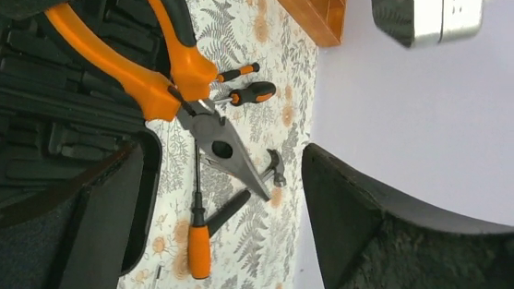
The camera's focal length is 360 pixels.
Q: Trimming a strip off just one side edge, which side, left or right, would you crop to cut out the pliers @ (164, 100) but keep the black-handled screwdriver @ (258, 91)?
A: left
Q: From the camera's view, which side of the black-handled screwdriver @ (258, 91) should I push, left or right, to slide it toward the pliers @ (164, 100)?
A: right
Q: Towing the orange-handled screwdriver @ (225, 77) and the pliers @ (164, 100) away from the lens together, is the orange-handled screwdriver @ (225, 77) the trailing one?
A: no
